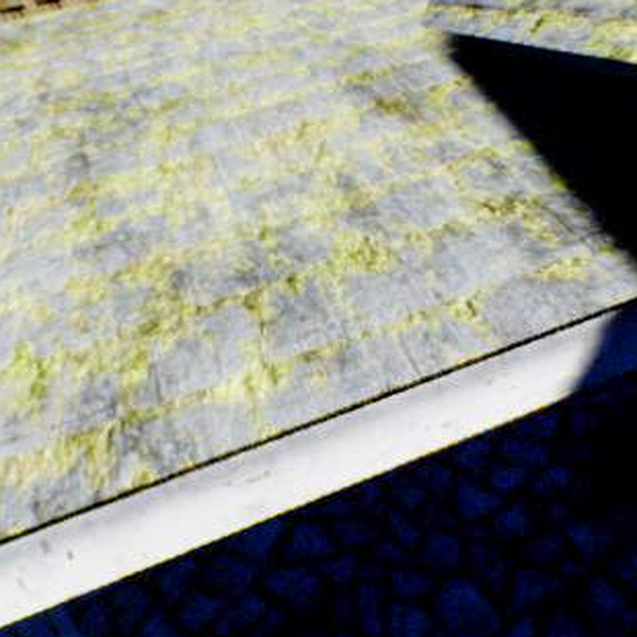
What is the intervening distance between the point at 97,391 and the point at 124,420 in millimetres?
168

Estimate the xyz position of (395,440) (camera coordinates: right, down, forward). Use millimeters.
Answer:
(243, 364, 2066)

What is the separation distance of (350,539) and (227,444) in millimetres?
3713

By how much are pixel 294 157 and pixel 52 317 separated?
1.22 m

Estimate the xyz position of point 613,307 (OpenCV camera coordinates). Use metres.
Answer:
(0.90, -0.04, 1.95)

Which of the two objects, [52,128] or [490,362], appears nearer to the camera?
[490,362]

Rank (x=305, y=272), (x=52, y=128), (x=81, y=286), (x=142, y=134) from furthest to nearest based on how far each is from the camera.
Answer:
1. (x=52, y=128)
2. (x=142, y=134)
3. (x=81, y=286)
4. (x=305, y=272)

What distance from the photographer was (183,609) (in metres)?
5.13

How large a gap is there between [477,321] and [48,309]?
1.50m

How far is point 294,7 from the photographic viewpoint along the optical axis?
15.1ft

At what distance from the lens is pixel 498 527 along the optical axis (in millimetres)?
4993

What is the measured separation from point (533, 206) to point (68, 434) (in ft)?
5.58

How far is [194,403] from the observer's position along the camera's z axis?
6.39 ft

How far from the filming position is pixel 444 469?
18.3 ft

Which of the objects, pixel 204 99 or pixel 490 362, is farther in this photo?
pixel 204 99

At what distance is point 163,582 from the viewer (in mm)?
5379

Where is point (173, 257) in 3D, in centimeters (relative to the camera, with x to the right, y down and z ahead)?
(-54, -24, 250)

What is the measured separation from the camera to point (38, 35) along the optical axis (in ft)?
16.7

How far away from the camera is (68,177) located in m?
3.15

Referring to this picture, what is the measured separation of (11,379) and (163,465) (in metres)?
0.69

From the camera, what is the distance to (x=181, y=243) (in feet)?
8.42

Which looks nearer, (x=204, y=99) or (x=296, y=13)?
(x=204, y=99)

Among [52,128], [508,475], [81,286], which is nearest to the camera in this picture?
[81,286]
